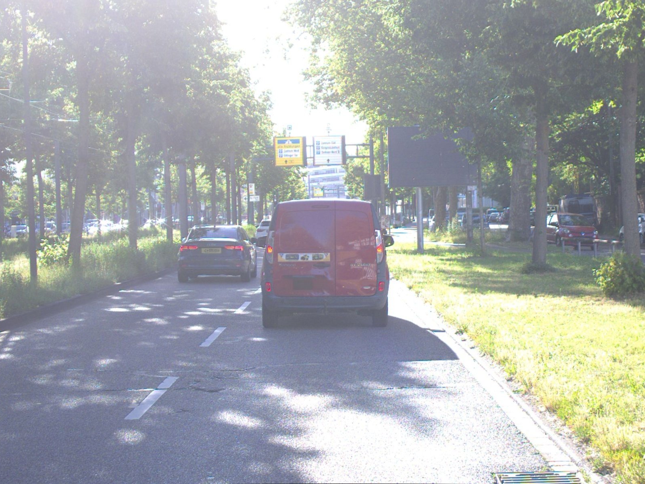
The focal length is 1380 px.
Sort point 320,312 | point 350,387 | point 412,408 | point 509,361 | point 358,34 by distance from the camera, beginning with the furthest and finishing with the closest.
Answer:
point 358,34
point 320,312
point 509,361
point 350,387
point 412,408

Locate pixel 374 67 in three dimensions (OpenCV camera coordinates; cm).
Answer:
(209, -690, 5507)

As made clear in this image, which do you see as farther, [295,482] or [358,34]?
[358,34]

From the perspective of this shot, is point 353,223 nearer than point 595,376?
No

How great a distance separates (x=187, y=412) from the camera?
11.0 metres

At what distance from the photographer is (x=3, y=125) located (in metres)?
70.6

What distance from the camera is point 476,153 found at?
42.9m

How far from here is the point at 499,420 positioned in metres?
10.6

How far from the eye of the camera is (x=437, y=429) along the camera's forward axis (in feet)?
33.1

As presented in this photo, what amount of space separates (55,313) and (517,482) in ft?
48.2

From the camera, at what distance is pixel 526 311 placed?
65.8ft

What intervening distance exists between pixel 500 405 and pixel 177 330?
27.4ft

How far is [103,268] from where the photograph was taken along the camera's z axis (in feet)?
96.8

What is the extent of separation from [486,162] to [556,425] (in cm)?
3282

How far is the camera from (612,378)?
1183 centimetres

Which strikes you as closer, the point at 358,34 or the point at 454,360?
the point at 454,360

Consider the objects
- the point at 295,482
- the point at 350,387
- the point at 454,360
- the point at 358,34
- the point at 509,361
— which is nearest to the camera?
the point at 295,482

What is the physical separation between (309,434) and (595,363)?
392cm

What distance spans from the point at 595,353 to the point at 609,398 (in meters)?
3.11

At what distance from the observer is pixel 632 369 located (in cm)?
1259

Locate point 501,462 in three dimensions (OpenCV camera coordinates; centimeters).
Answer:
(114, 140, 882)

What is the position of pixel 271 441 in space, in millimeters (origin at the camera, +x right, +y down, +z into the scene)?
(-357, 1377, 9641)

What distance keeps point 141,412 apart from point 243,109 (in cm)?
4106
